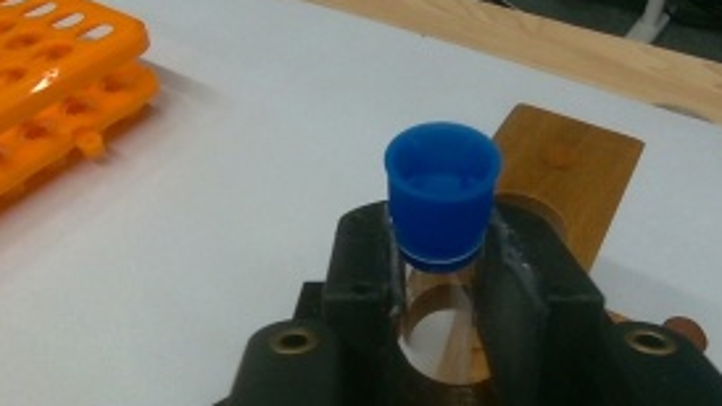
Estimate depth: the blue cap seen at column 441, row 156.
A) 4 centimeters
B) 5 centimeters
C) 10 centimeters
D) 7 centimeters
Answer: D
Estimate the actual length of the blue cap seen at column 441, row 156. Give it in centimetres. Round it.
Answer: 2 centimeters
